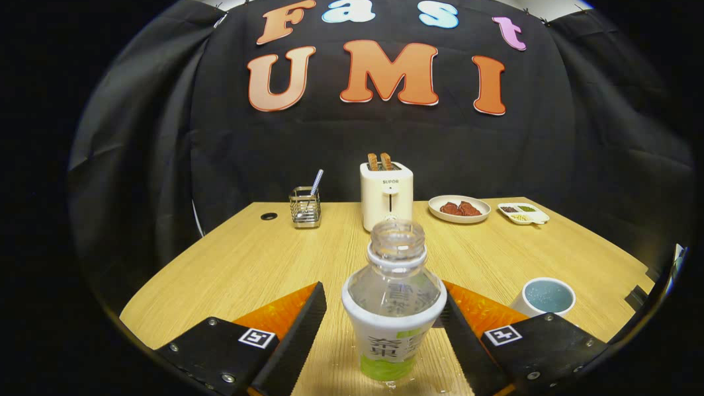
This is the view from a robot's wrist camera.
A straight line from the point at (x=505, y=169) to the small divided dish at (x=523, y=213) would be 0.30 meters long.
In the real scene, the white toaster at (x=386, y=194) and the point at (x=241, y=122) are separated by 0.64 meters, point to point.
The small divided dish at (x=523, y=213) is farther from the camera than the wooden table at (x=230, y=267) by 0.15 meters.
